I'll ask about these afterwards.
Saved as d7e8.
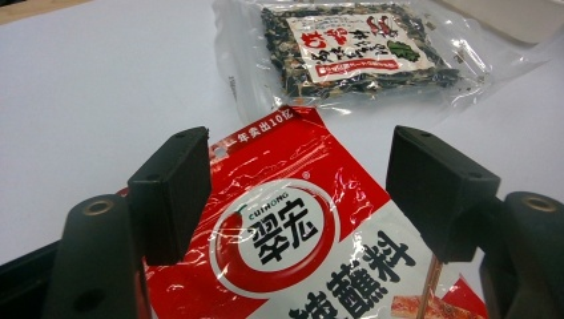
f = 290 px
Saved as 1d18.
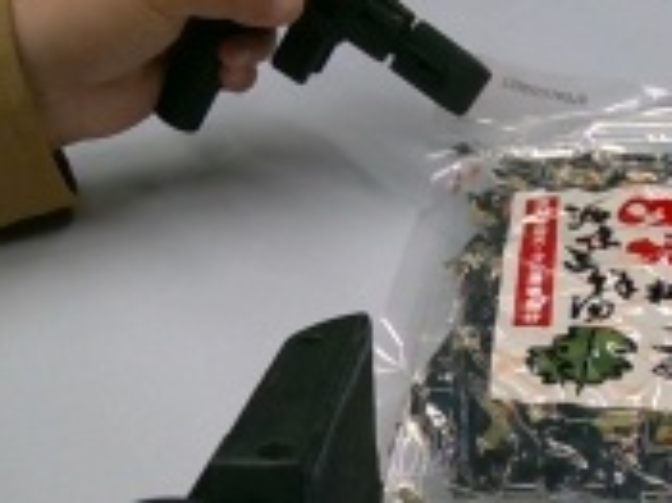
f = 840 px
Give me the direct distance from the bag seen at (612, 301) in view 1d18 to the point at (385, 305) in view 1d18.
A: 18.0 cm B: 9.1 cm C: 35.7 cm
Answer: B
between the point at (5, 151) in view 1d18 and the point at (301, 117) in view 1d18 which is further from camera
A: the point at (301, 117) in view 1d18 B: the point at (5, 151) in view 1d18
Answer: A
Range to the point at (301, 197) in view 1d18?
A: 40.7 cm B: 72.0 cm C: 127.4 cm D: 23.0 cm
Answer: A
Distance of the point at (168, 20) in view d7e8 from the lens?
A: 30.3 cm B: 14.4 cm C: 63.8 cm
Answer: A
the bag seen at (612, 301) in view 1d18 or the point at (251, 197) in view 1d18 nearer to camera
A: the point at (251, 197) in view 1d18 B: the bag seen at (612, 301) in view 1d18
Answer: B
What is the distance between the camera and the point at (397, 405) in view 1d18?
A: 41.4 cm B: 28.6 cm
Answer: B
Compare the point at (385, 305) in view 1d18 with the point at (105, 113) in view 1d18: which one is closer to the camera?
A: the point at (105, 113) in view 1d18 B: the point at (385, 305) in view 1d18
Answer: B
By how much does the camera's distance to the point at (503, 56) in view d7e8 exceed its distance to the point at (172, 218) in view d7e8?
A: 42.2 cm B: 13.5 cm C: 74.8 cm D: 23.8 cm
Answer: D
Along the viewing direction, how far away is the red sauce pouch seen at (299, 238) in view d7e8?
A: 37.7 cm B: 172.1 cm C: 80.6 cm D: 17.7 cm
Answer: D
